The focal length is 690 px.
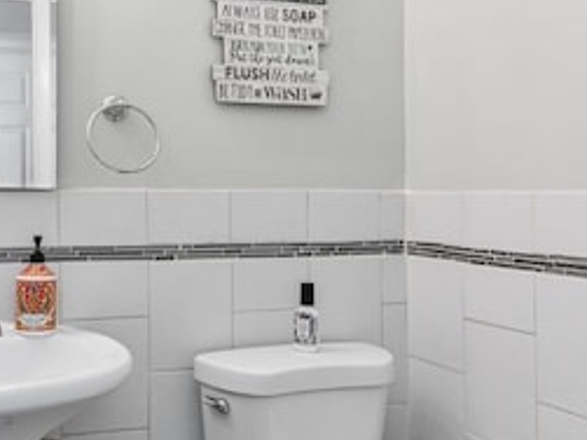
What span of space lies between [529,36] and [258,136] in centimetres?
58

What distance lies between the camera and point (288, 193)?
1655mm

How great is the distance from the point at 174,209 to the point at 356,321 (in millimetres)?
535

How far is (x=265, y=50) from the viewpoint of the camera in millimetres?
1616

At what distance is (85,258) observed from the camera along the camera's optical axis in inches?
56.2

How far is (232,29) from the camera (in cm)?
158

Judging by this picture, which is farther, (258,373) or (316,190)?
(316,190)

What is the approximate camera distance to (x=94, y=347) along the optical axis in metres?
1.21

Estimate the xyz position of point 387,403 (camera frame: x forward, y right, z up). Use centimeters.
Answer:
(166, 20, -42)

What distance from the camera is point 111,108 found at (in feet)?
4.75

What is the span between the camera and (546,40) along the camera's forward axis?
145 centimetres

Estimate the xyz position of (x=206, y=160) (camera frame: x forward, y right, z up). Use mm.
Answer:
(1566, -203, 136)

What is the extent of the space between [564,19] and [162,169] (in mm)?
834

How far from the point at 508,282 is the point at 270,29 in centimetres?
75

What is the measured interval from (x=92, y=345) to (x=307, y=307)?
536mm

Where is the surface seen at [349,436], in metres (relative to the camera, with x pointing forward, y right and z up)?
(1.49, 0.10, -0.44)

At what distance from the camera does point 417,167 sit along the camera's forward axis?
1.79 meters

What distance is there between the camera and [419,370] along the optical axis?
5.83 feet

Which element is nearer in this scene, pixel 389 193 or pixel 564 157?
pixel 564 157

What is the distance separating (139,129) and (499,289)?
0.83 metres
